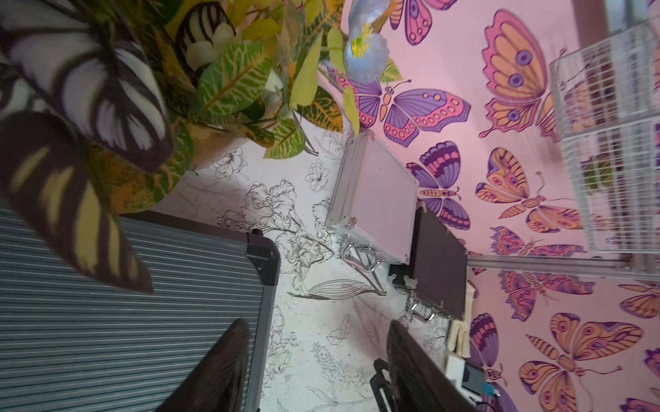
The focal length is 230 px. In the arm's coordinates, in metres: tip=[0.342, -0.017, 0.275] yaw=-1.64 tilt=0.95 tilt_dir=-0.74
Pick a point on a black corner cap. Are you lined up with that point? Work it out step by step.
Black corner cap: at (262, 252)
Where the gripper would land if it went straight down: (205, 291)
Error right in the picture ≈ 0.055 m
Error up in the picture ≈ 0.035 m
Picture right, in the arm's axes = (cos(yaw), sin(yaw)) = (cos(-1.64), sin(-1.64)) = (-0.069, -0.998)
Picture up, in the arm's axes = (-sin(yaw), cos(yaw)) = (0.998, -0.069)
Move = error right × picture right + error up × picture up = 0.055 × (-0.069, -0.998) + 0.035 × (0.998, -0.069) = (0.031, -0.057) m
Goal = tip + move = (0.342, -0.017) + (0.031, -0.057) = (0.373, -0.074) m
Length of the move = √(0.031² + (-0.057)²) = 0.065 m
Lined up (within 0.02 m)? 0.065 ≥ 0.02, so no
